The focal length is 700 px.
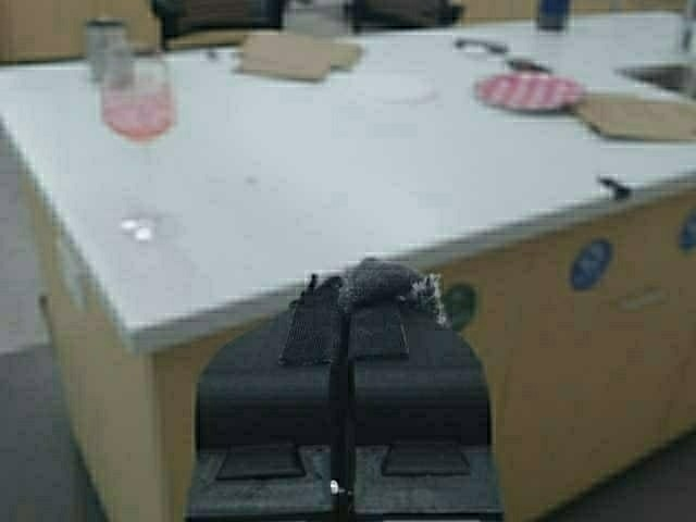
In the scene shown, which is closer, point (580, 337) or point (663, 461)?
point (580, 337)

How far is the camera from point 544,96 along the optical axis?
129.8cm

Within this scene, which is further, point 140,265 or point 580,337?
point 580,337

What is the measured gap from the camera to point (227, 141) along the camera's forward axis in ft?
3.421

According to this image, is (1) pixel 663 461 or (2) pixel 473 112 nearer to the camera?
(2) pixel 473 112

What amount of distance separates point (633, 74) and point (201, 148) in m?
1.044

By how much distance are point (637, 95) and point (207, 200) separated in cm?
92.9

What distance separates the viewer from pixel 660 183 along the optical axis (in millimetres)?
1035

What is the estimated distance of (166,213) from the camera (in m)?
0.836

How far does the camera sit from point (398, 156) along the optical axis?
1.042 meters

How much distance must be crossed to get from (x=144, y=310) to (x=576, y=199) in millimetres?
585

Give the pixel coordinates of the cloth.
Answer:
(380, 282)

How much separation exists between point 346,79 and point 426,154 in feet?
1.242

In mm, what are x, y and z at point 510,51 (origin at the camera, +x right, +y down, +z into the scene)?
(320, -454, 1625)

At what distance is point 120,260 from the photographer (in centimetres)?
74.0

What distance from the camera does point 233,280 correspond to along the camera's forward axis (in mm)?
727

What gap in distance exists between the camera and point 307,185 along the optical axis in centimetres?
93.3

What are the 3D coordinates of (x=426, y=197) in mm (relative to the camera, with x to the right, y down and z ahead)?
(70, -64, 924)

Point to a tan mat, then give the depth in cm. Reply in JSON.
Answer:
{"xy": [284, 52], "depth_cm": 145.9}
